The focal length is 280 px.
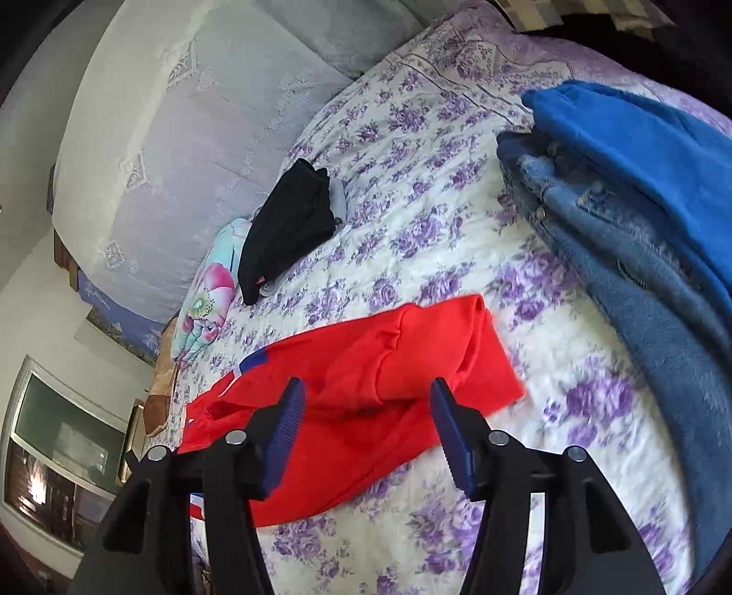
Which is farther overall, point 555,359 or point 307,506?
point 307,506

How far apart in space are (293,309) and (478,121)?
412 millimetres

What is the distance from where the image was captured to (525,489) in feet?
0.17

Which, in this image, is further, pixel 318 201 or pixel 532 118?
pixel 318 201

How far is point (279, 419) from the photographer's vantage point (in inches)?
3.48

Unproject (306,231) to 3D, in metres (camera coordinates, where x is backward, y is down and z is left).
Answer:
(-0.461, -0.138, 0.105)

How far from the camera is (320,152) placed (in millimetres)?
619

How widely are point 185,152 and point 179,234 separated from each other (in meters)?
0.34

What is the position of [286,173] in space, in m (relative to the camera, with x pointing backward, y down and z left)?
(-0.482, -0.268, 0.158)

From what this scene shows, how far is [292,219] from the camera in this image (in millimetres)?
463

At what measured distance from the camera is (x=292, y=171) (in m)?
0.47

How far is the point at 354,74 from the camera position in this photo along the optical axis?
20.96 inches

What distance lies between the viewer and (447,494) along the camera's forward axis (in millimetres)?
137

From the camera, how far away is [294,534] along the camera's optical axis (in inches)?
7.56

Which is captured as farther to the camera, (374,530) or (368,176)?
(368,176)

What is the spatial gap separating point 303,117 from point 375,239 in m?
0.53

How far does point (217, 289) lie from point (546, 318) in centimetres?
77.4

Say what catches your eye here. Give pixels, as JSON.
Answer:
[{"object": "red pants", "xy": [366, 366]}]
